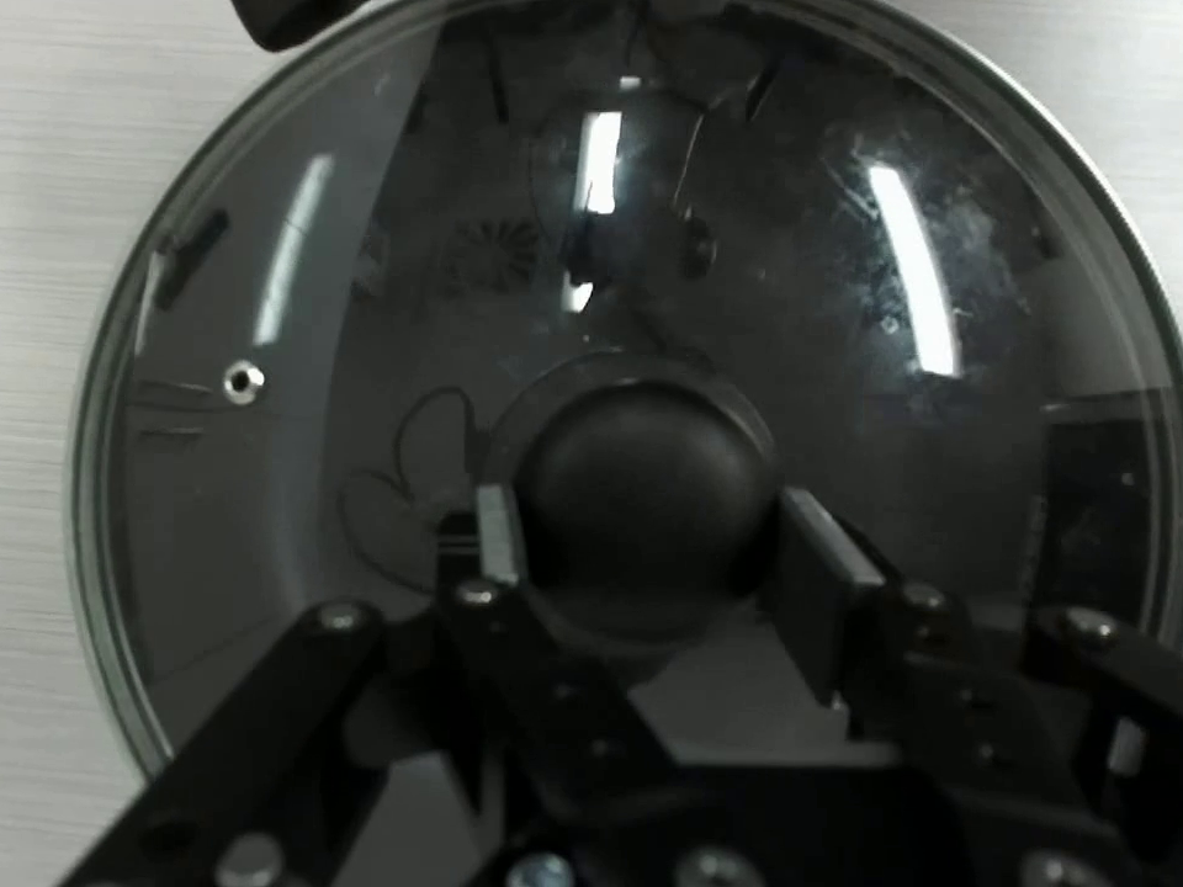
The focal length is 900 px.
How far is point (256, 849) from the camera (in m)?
0.08
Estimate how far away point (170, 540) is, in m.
0.23
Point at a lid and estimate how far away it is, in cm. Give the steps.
Location: (741, 195)
Edges: (80, 408), (1154, 278)
Apparent size = √((1154 − 80)² + (408 − 278)²) = 1082 px
Physical size ≈ 25.5 cm
Distance = focal length × physical size / apparent size = 900 × 25.5 / 1082 = 21.2 cm
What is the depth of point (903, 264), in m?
0.21
